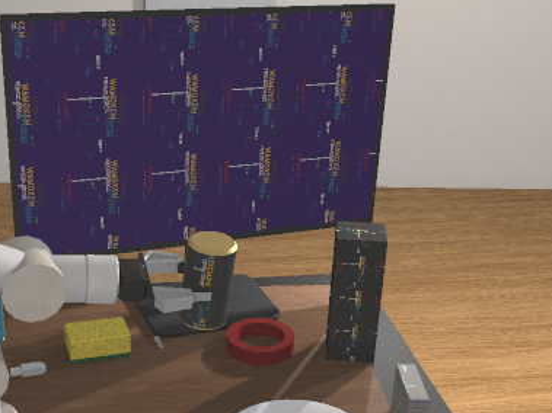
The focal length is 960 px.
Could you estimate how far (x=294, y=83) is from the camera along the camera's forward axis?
4.996ft

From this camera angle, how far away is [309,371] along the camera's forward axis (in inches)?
56.94

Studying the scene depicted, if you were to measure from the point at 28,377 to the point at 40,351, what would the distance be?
0.243 feet

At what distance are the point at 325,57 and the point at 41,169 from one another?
1.552 feet

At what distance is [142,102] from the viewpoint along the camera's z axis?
4.708 ft

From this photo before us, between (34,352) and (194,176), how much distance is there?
367 mm

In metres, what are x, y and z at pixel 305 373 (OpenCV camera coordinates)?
(0.044, 0.252, 1.442)

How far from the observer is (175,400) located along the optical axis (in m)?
1.355

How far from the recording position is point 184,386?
1.391m

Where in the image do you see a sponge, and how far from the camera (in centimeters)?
(96, 339), 142.7 centimeters

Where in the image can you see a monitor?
(192,128)

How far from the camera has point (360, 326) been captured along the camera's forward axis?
1.455m

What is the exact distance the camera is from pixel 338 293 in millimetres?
1435

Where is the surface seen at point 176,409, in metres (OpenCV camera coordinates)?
(-0.139, 0.285, 1.335)

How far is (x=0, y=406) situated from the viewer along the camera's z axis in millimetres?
1260
